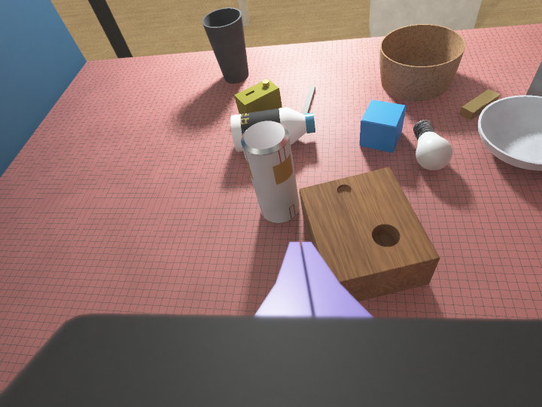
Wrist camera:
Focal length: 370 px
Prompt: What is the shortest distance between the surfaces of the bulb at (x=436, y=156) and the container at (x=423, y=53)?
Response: 81 mm.

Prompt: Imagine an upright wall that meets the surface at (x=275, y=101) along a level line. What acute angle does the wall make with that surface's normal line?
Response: 90°.

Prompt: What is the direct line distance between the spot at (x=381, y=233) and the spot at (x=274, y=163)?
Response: 141 mm.

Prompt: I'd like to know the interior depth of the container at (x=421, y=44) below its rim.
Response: 60 mm.

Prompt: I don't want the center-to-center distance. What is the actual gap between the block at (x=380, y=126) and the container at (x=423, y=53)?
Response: 68 mm.

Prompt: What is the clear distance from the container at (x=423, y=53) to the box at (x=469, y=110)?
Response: 46 mm.

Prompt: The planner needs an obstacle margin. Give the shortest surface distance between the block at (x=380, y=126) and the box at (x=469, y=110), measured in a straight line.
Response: 92 mm.

